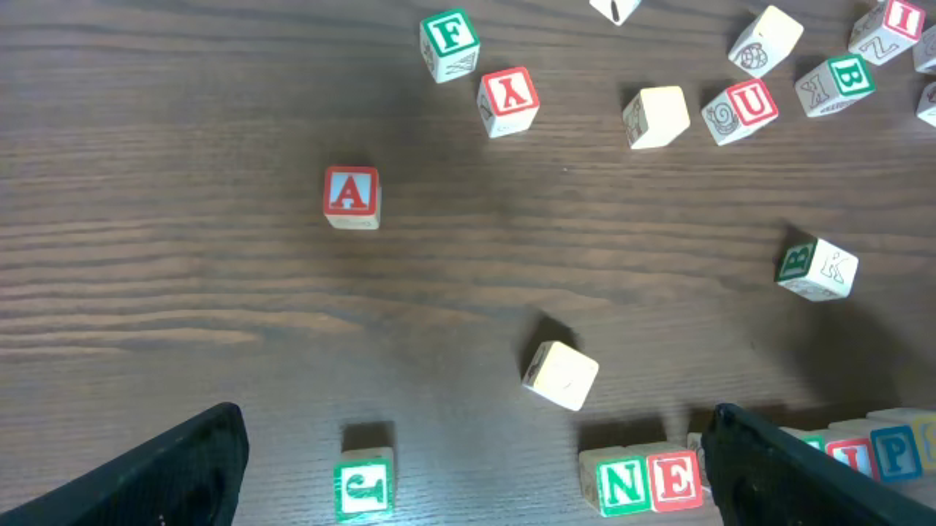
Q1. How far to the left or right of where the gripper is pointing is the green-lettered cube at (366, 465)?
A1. 5.5 centimeters to the left

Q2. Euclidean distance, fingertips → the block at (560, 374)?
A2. 18.4 centimeters

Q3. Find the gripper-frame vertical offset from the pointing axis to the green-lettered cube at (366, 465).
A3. 13.3 centimeters down

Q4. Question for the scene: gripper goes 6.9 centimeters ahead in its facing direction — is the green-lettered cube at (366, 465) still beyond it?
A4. Yes

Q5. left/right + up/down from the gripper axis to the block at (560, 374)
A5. 5.1 centimeters to the right and 10.3 centimeters down

